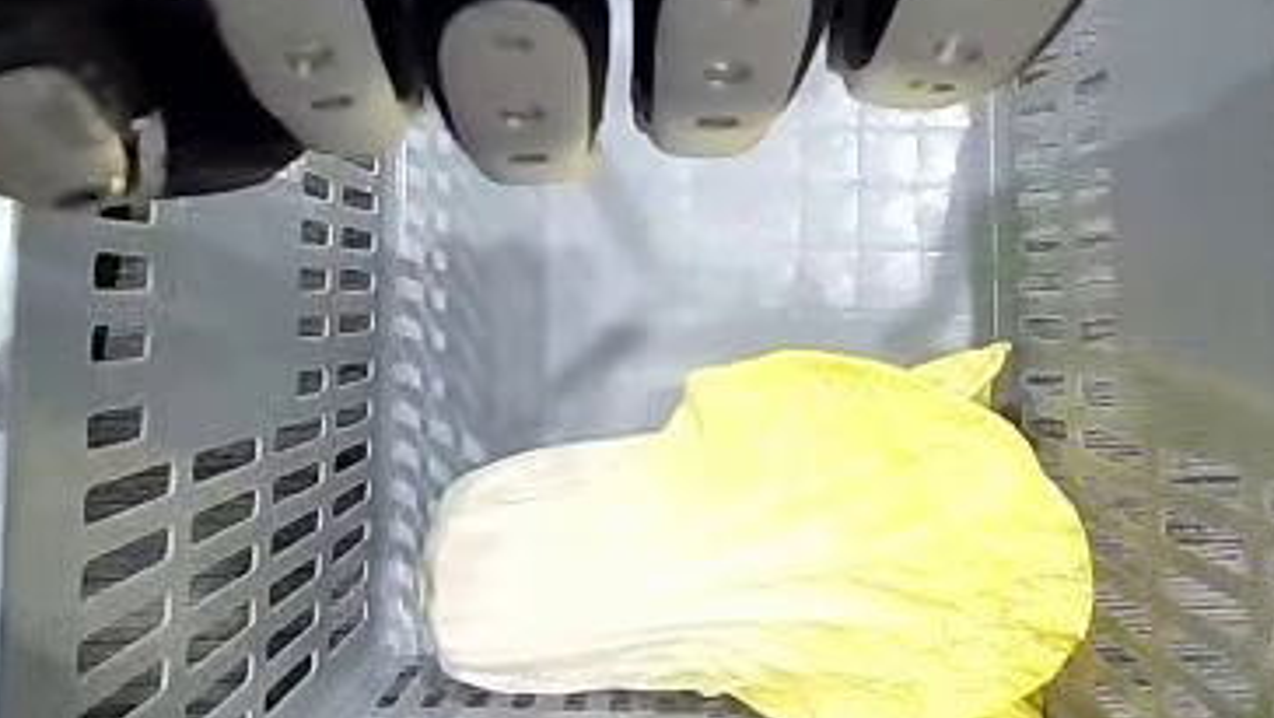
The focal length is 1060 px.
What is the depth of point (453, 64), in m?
0.088
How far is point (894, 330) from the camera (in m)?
0.377
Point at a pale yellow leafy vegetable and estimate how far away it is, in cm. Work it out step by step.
Position in the image: (834, 544)
Endpoints: (432, 551), (1086, 551)
Size in the image = 1086 − 432 = 654 px
Physical size ≈ 19.3 cm
Distance from the camera = focal length × physical size ÷ size in the image = 1060 × 19.3 ÷ 654 = 31.3 cm
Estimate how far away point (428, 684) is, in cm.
32.9
